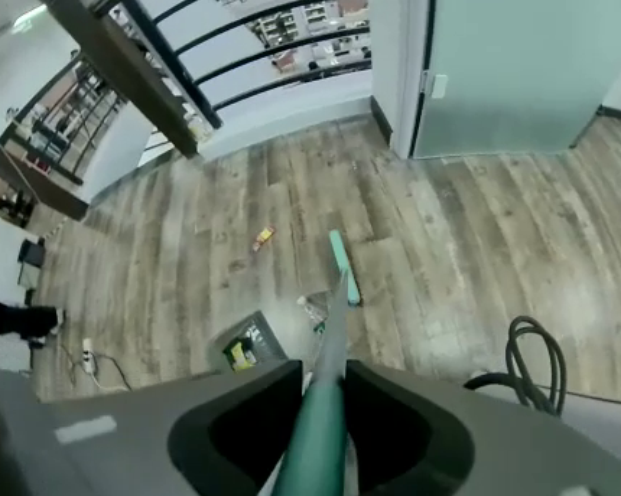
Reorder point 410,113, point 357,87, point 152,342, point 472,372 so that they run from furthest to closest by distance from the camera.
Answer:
point 357,87 → point 152,342 → point 410,113 → point 472,372

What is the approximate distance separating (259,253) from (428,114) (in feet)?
2.908

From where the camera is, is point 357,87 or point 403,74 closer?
point 403,74

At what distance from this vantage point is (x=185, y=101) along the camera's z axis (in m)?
1.122

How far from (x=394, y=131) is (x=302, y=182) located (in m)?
0.483

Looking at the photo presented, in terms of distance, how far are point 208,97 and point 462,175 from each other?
1424 mm

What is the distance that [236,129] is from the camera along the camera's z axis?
1.173m

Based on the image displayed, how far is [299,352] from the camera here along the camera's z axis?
2.449ft

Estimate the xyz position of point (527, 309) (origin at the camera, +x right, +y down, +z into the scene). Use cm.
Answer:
(82.5, 22.8, 59.4)

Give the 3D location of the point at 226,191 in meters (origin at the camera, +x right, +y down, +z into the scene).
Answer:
(-0.451, -0.305, 1.126)

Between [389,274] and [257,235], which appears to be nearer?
[389,274]

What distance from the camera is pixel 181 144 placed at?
121.4 cm

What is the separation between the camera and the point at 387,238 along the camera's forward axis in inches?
32.57

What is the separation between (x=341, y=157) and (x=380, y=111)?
325 millimetres

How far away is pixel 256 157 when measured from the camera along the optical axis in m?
1.168

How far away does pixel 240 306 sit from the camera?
866mm

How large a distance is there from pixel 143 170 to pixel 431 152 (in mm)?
1960

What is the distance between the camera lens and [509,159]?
82.6 centimetres

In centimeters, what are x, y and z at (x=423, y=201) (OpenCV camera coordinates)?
(47.6, -20.2, 84.9)

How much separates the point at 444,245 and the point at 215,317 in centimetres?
97.6

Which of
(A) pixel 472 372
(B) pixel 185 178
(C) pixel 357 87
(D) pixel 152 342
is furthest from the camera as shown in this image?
(B) pixel 185 178

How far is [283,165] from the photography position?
1.096 metres

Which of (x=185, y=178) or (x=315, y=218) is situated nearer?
(x=315, y=218)
